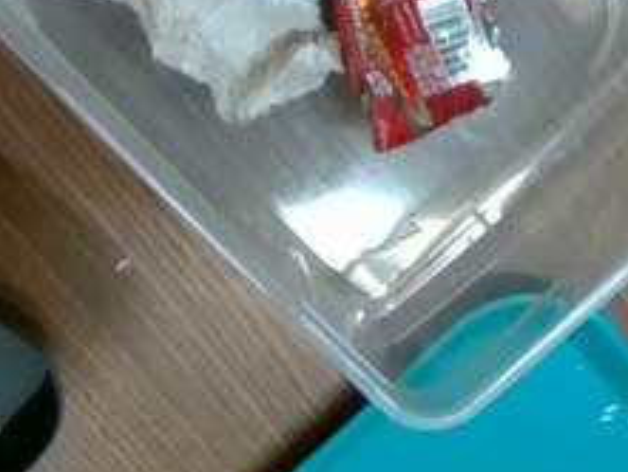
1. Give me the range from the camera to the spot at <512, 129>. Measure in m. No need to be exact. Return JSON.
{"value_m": 0.35}
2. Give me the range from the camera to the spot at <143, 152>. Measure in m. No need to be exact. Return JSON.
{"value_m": 0.25}
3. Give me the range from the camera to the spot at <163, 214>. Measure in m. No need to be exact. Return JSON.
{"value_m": 0.34}
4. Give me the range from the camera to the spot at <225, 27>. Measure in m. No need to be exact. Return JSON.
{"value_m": 0.30}
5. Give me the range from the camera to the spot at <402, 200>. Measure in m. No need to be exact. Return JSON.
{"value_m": 0.35}
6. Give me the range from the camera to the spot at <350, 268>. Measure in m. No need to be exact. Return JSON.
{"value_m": 0.35}
